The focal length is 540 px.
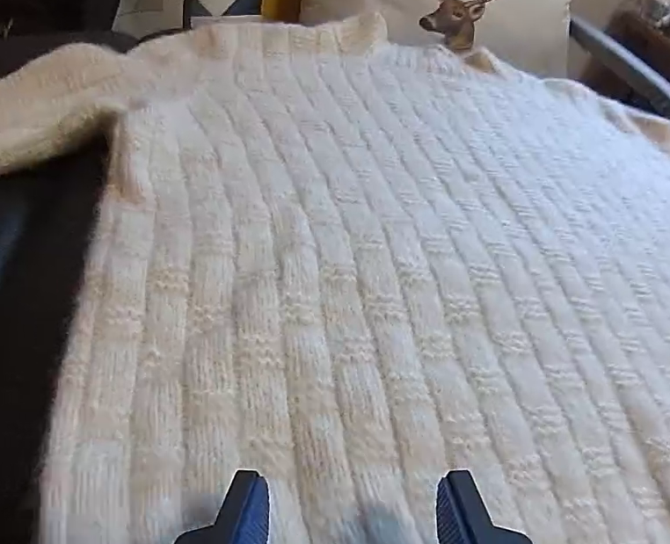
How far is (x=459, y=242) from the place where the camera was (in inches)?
9.99

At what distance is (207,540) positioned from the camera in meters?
0.086

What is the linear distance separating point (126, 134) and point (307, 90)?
0.141 meters

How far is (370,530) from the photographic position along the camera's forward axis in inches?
5.56

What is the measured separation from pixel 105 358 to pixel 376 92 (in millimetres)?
271

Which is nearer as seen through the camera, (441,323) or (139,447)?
(139,447)

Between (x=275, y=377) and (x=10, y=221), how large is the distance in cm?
16.4

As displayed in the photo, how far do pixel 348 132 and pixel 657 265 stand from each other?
19.9 centimetres

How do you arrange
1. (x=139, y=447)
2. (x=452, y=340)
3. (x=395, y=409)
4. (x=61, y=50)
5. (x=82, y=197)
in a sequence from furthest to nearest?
(x=61, y=50), (x=82, y=197), (x=452, y=340), (x=395, y=409), (x=139, y=447)

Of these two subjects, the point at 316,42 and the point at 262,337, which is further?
the point at 316,42

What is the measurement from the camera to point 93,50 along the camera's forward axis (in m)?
0.328

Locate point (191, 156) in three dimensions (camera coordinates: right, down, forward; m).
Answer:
(-0.072, -0.060, 0.266)

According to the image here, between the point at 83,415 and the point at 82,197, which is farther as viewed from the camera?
the point at 82,197

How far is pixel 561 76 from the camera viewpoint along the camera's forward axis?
92.4cm

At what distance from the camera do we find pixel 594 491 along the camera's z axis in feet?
0.538

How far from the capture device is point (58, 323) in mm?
192

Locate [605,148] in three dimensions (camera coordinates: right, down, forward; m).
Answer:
(0.218, -0.107, 0.399)

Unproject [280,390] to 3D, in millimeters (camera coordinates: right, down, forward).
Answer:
(-18, 39, 175)

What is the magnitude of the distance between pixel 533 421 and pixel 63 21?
78.6cm

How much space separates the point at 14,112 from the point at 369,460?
29.0cm

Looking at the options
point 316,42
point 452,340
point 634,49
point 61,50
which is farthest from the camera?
point 634,49

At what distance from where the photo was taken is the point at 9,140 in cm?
26.0

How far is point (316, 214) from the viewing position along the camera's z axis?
247mm
